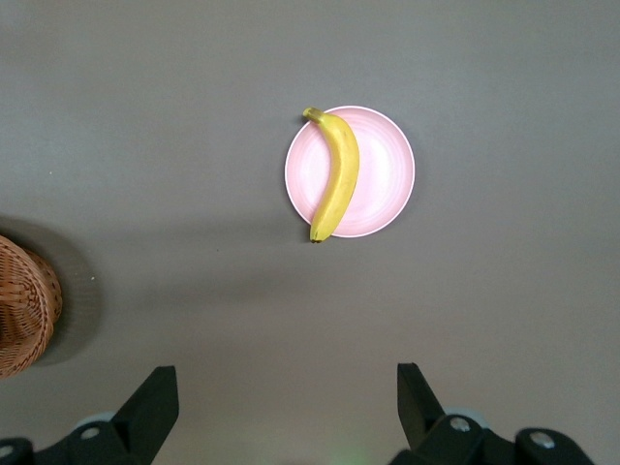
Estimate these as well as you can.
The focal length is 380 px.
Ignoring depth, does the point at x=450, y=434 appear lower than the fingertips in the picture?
yes
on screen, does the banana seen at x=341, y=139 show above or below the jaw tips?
above
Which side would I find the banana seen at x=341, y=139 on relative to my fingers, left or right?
right
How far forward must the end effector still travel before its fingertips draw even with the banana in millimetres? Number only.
391
